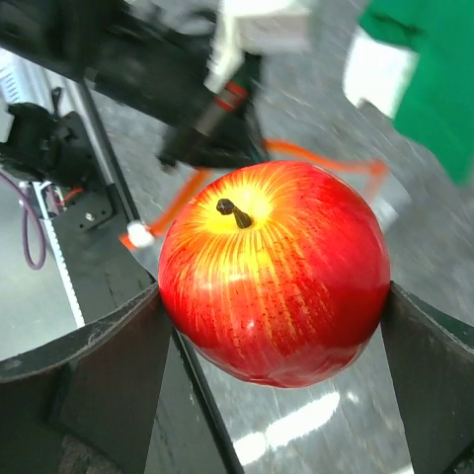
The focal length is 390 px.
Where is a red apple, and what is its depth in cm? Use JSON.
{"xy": [275, 262], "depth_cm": 10.7}
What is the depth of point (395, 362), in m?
0.131
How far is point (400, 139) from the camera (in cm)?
48.5
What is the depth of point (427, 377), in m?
0.103
